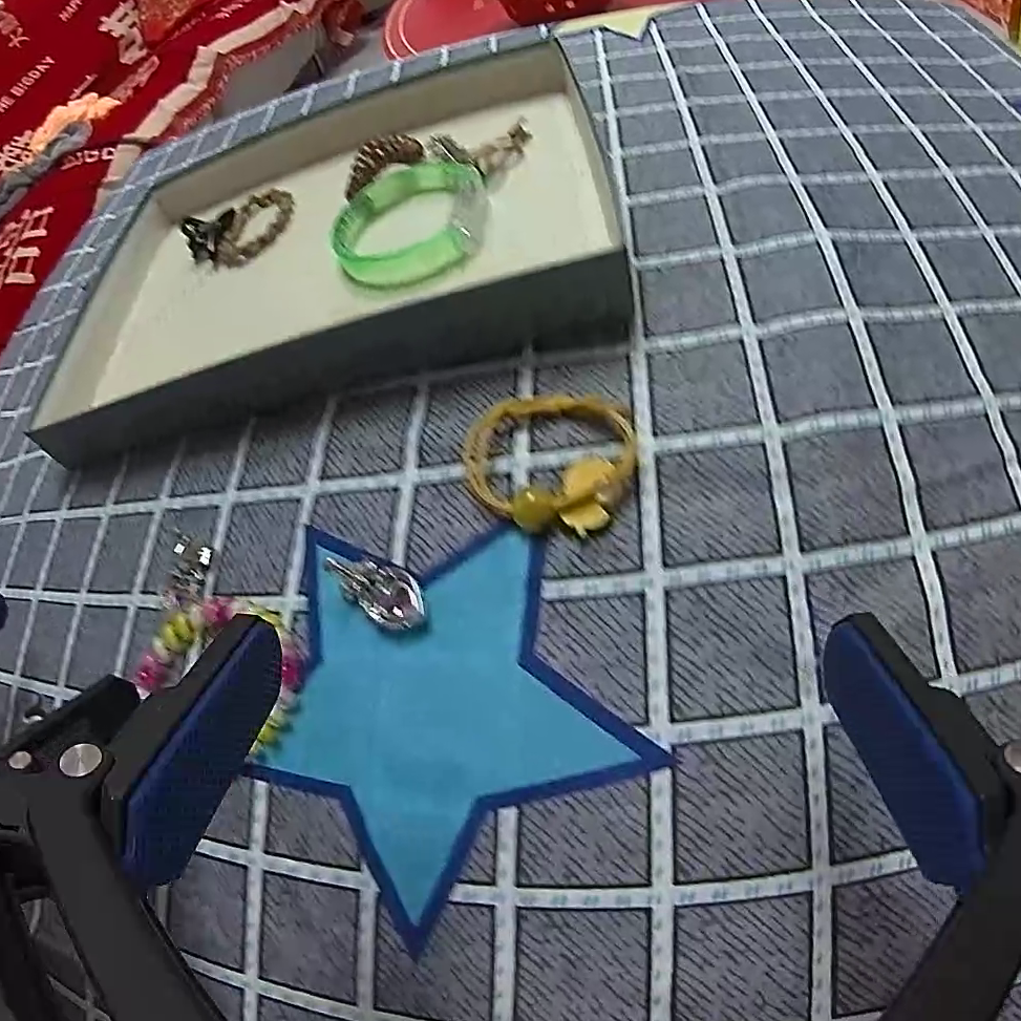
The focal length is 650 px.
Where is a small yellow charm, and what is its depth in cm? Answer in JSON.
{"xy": [594, 475], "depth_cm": 18.9}
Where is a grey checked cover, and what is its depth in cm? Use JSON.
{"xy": [932, 377], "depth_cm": 18.7}
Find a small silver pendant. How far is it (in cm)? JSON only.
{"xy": [384, 590], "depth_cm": 18.8}
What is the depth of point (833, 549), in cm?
16.6
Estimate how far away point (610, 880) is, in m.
0.132
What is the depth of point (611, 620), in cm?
17.1
